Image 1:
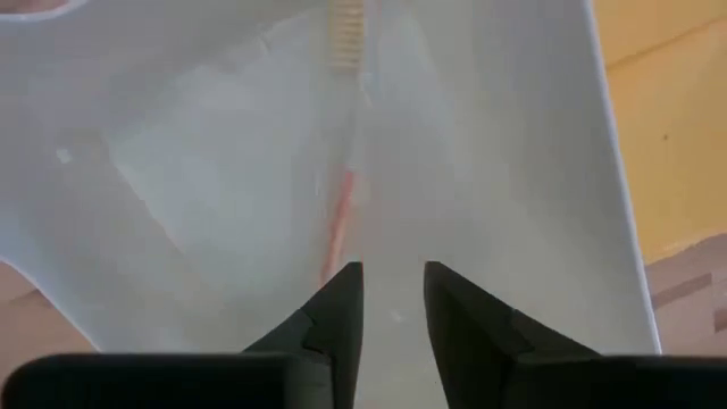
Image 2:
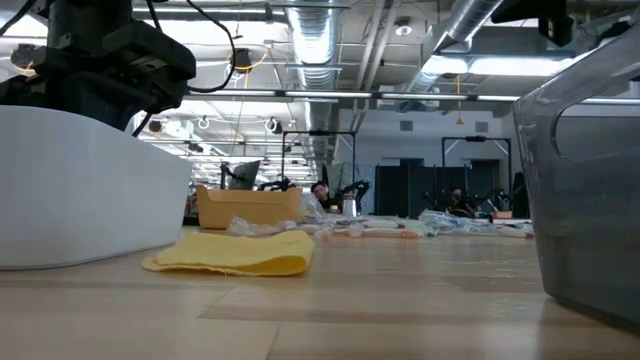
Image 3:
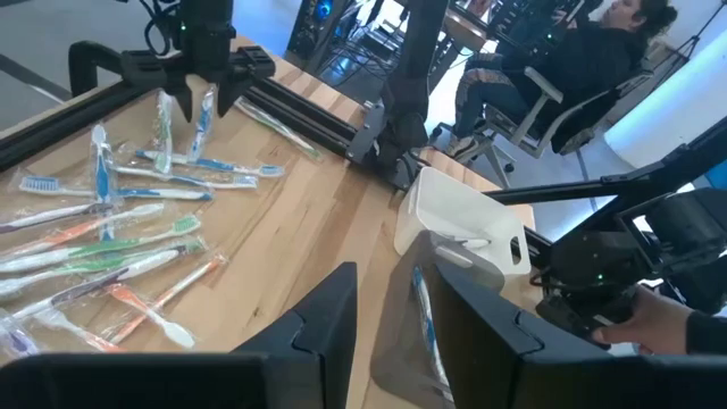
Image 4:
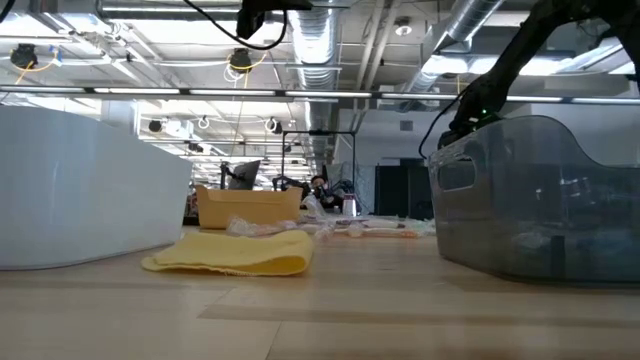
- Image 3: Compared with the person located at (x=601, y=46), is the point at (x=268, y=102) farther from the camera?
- no
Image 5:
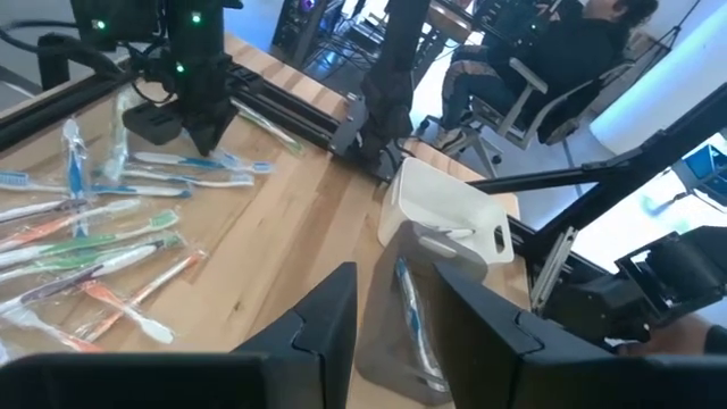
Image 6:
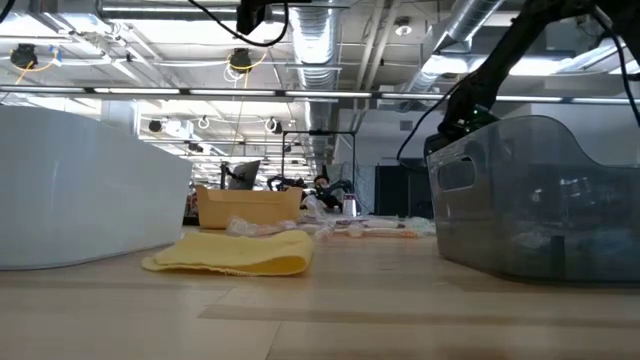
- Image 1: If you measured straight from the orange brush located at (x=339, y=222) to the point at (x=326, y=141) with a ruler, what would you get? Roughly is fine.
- It comes to 35 mm.
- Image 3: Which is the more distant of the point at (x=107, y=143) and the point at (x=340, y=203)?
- The point at (x=340, y=203), it's more distant.
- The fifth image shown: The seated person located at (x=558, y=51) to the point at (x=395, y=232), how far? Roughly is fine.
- About 1751 mm apart.
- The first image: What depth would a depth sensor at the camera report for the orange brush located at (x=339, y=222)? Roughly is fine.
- Maybe 160 mm.
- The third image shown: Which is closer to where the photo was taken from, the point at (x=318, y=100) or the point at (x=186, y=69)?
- The nearer one is the point at (x=186, y=69).
